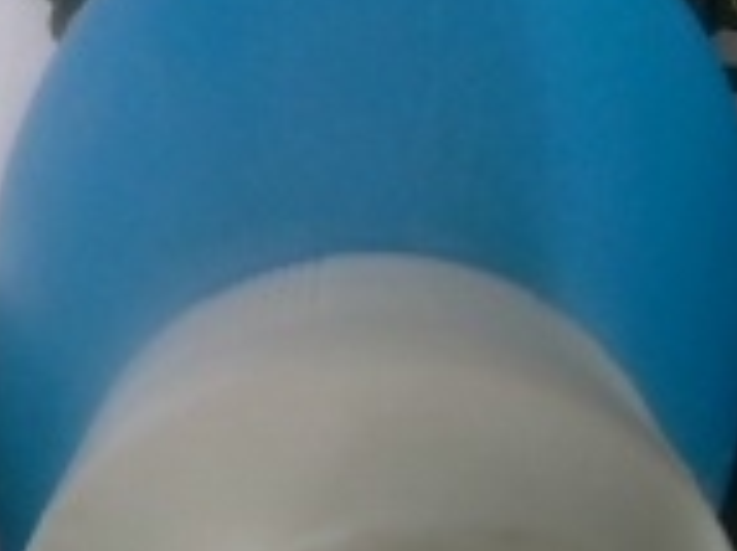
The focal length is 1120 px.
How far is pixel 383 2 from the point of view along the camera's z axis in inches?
4.02

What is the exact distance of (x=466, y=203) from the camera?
0.100 metres

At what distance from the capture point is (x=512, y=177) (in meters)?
0.101

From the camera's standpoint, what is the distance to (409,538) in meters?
0.067

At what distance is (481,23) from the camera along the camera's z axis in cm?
10.3

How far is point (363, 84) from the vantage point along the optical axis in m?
0.100
